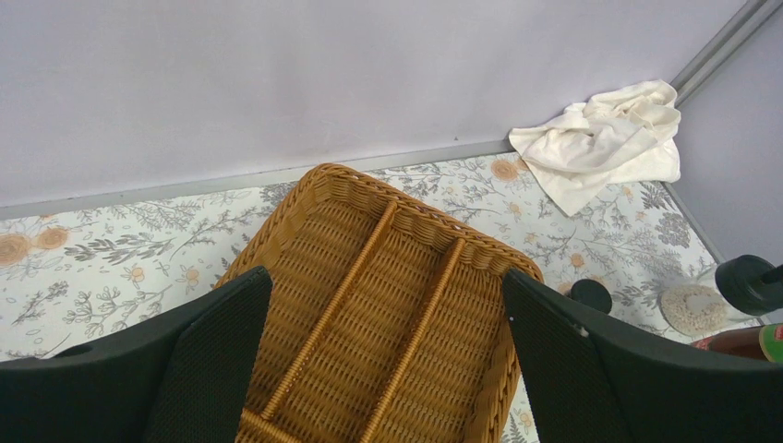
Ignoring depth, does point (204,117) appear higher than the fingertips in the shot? yes
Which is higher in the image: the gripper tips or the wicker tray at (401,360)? the gripper tips
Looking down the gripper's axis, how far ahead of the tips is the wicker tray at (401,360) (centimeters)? 6.0
